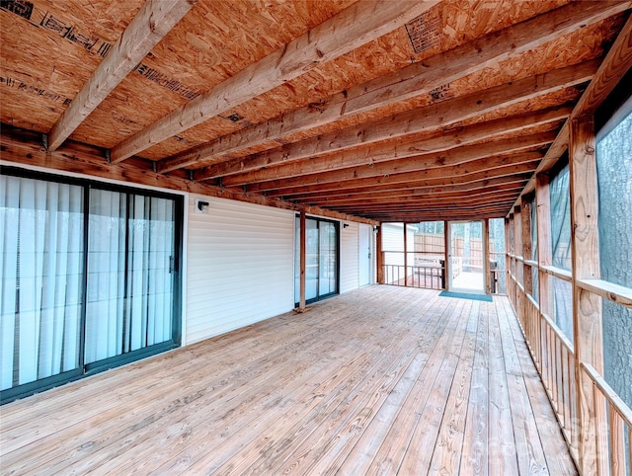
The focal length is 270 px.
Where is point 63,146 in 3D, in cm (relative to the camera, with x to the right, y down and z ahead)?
(-257, -93, 275)

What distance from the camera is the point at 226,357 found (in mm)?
3439

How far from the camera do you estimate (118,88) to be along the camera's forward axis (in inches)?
71.4

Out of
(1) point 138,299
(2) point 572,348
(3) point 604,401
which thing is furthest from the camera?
(1) point 138,299

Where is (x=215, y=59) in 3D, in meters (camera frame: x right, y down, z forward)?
(-0.58, -1.02, 1.54)

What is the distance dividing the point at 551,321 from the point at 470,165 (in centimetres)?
186

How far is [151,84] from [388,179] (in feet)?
9.64

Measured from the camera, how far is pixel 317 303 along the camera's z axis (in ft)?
21.4

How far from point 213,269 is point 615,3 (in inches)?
175

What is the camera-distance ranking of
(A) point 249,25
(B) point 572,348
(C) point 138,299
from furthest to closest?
(C) point 138,299 > (B) point 572,348 > (A) point 249,25

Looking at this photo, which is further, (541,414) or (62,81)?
(541,414)

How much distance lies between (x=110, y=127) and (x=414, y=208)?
5.97 m

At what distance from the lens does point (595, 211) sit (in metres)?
1.75

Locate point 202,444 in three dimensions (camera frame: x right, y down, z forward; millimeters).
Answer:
(-826, 1511, 1966)

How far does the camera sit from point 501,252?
332 inches

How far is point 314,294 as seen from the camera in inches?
264

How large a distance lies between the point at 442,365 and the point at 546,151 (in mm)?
2559

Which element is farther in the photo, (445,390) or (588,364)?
(445,390)

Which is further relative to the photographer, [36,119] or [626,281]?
[36,119]

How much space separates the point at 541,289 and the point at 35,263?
5.32 m

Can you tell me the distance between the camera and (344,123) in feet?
7.81

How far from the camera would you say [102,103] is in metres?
2.02

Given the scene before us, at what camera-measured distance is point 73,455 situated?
1879 mm
